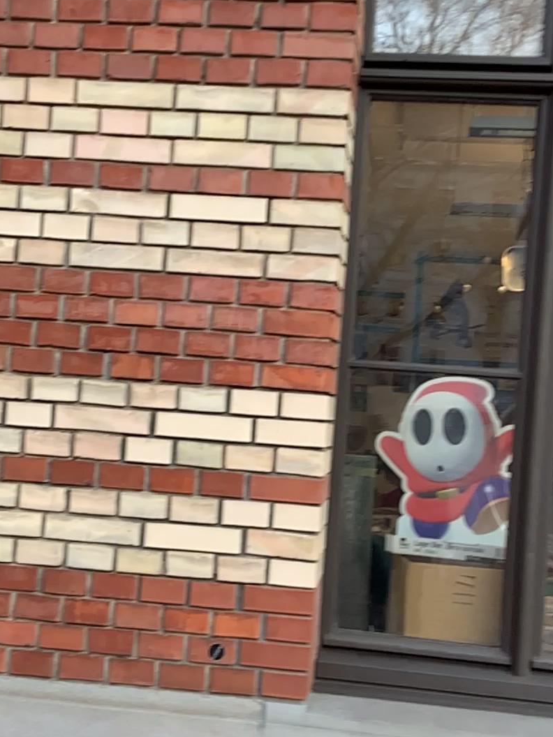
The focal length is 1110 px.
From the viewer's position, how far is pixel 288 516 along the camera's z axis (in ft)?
9.08

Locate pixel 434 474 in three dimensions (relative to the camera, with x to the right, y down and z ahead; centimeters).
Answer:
(45, 30, 317)

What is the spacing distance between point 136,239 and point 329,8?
0.76 m

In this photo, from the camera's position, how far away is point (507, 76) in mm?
2977

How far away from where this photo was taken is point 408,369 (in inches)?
119

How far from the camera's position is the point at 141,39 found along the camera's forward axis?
2.84 m

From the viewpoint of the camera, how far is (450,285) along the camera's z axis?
303 centimetres

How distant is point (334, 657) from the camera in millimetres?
2965

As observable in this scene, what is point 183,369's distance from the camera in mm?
2814

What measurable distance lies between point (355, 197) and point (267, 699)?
1326mm

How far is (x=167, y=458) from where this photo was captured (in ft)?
9.23

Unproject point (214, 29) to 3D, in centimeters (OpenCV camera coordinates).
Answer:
(-16, -86, 282)

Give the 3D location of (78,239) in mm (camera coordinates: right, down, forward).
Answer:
(-509, -334, 2853)

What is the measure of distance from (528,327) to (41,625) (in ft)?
4.91

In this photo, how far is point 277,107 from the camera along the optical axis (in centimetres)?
279
